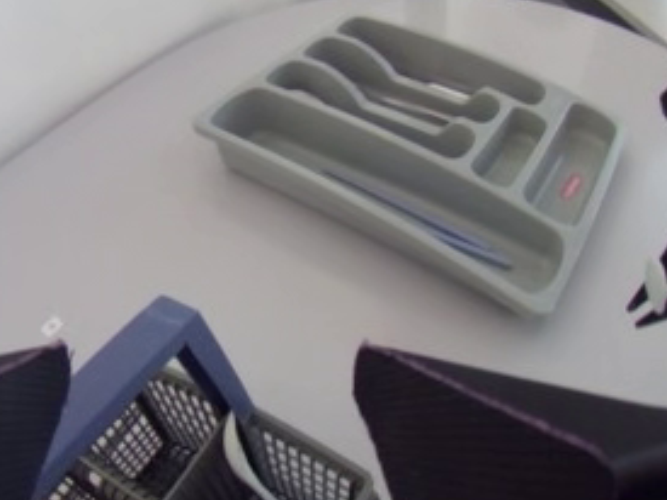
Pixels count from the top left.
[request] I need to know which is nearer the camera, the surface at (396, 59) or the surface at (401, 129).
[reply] surface at (401, 129)
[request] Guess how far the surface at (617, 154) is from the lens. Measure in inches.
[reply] 19.3
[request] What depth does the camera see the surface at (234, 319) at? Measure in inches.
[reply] 16.5
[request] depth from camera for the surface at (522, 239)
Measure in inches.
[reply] 17.6
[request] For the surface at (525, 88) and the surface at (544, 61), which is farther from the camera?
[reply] surface at (544, 61)
